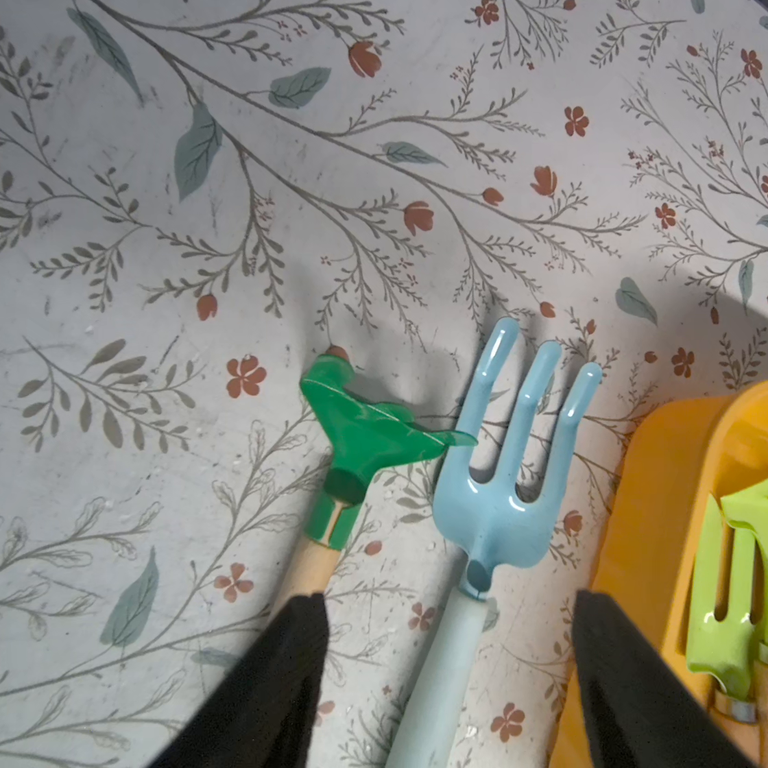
Q: lateral offset of the pale-blue fork at pixel (504, 509) from the gripper fingers in mm? Tell me briefly.
A: About 29mm right.
Q: From this vantage point, how far off is the pale-blue fork at pixel (504, 509) in mm? Answer in a sentence.
A: I'd estimate 221mm.
